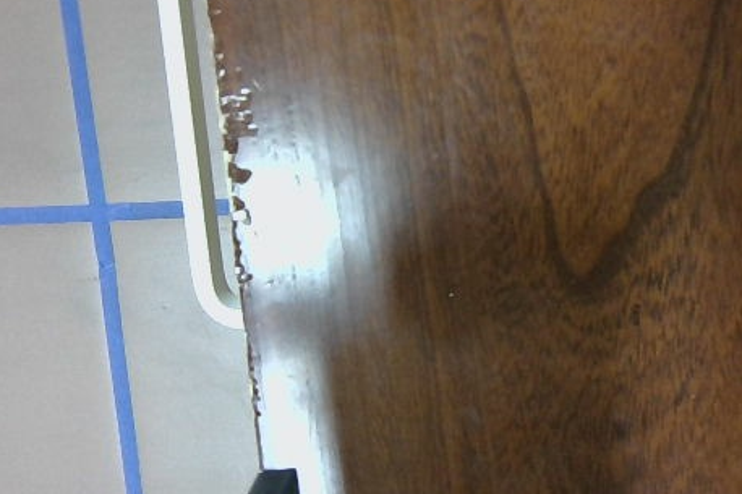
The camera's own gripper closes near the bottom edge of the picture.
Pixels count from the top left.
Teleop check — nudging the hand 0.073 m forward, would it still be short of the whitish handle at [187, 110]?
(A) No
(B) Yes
B
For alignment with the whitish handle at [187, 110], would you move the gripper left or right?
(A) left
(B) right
A
